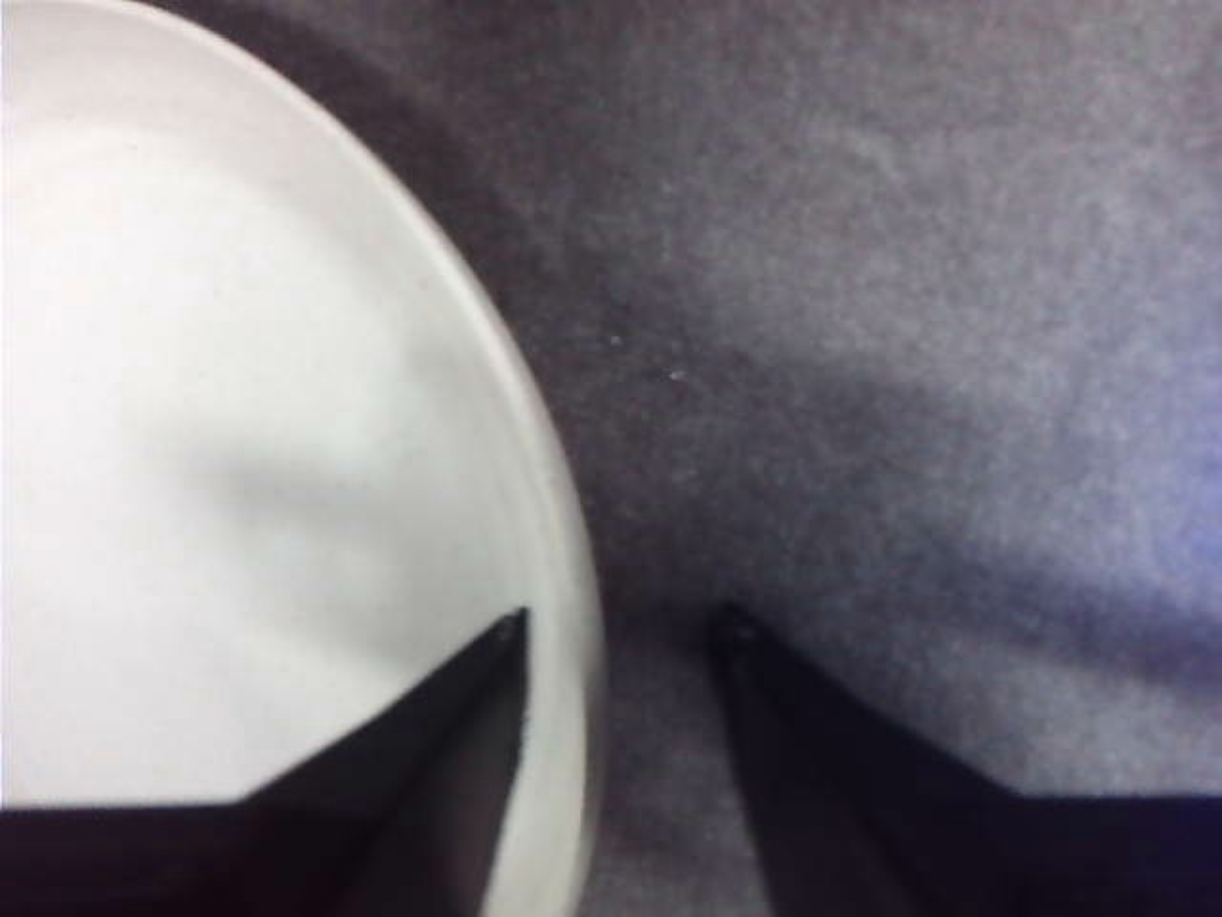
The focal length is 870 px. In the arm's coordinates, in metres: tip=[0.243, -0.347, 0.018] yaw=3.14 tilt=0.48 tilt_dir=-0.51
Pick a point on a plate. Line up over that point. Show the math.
Plate: at (287, 472)
Spot straight below the gripper: (624, 636)
Gap right in the image ≈ -0.059 m
Gap up in the image ≈ 0.023 m
Image right, in the arm's axes = (cos(yaw), sin(yaw)) = (cos(3.14), sin(3.14)) = (-1.000, 0.002)
Image up, in the arm's axes = (-sin(yaw), cos(yaw)) = (-0.002, -1.000)
Move = gap right · image right + gap up · image up = -0.059 · (-1.000, 0.002) + 0.023 · (-0.002, -1.000) = (0.059, -0.023) m
Goal = tip + move = (0.243, -0.347) + (0.059, -0.023) = (0.302, -0.370) m
Distance to move = √(0.059² + (-0.023)²) = 0.063 m
Lined up before moving (within 0.02 m)? 0.063 ≥ 0.02, so no
